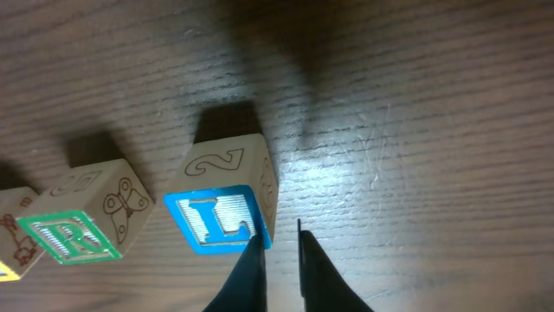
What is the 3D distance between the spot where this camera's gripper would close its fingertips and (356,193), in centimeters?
4.7

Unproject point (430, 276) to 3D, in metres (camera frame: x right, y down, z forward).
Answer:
(0.082, 0.064, 0.147)

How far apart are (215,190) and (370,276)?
11.0 centimetres

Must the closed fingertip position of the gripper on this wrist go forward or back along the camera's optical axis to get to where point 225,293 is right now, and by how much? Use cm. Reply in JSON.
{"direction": "back", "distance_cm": 3.4}

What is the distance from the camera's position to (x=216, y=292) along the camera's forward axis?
172 millimetres

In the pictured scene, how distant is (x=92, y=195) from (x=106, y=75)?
43 millimetres

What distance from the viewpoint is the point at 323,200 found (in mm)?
123

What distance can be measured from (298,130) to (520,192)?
0.309 ft

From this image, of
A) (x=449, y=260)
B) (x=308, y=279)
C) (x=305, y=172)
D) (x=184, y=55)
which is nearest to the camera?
(x=308, y=279)

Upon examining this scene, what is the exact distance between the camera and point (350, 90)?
95 millimetres

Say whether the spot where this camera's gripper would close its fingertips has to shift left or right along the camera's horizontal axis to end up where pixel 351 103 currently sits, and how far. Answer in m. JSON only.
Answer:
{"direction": "right", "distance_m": 0.027}

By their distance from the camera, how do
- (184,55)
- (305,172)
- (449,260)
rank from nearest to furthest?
(184,55) < (305,172) < (449,260)

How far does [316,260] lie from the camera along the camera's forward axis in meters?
0.073

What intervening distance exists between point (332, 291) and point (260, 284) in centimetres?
2.4

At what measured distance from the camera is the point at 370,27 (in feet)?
0.274

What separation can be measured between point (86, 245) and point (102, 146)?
4.0 cm

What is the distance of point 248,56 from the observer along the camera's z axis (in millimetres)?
91

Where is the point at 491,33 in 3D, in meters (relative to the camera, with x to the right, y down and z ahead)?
(0.064, -0.036, 0.082)

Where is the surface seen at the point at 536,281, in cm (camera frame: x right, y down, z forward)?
(13.3, 6.4, 14.2)

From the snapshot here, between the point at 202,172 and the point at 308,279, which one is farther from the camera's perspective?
the point at 202,172

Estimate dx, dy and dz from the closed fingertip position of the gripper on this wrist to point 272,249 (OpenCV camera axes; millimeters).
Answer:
(-1, 14, 50)

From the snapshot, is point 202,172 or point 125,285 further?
point 125,285

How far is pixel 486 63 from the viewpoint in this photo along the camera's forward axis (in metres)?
0.086

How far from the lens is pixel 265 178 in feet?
0.332

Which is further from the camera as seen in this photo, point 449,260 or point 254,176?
point 449,260

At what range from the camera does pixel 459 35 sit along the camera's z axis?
83mm
